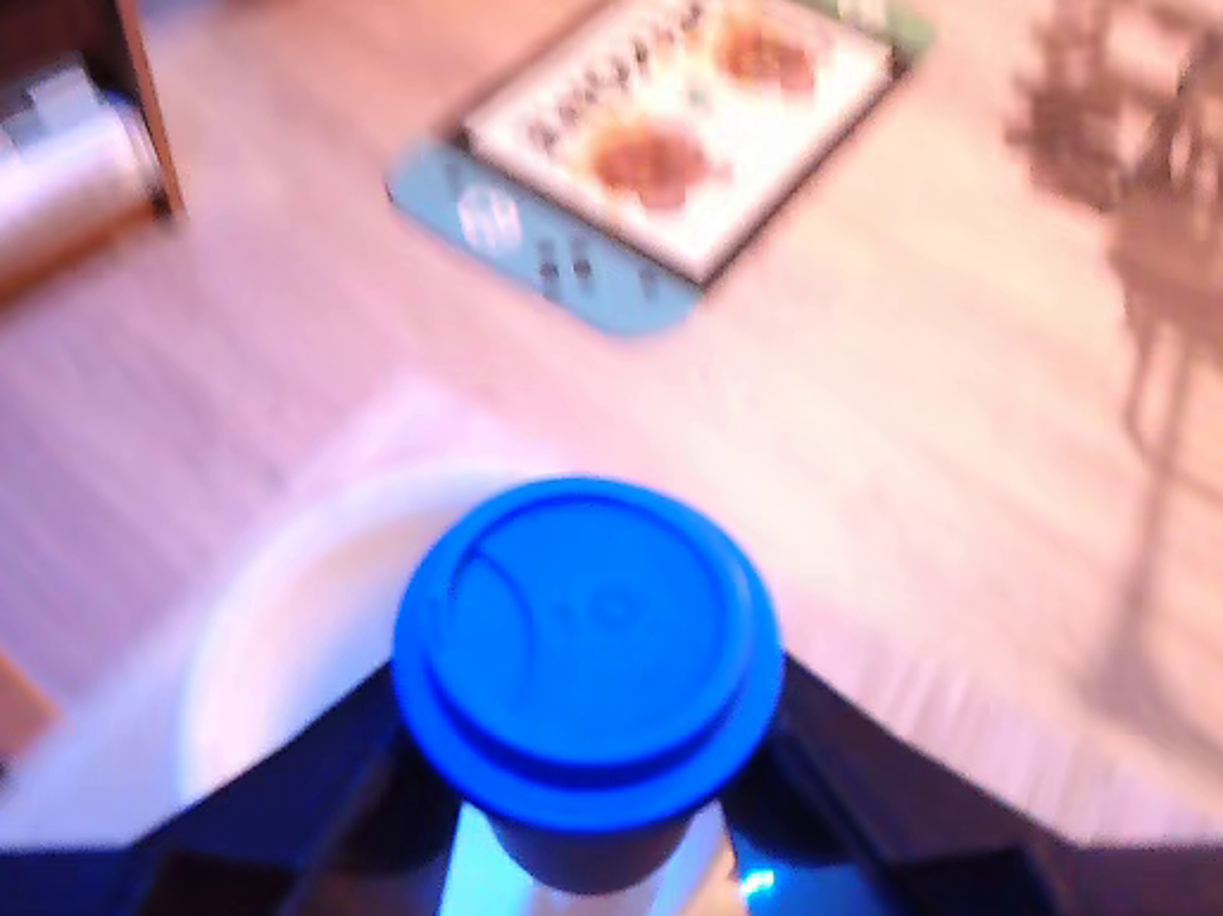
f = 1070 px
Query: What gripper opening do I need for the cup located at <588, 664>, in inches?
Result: about 1.3in
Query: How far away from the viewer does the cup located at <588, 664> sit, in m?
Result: about 0.095m
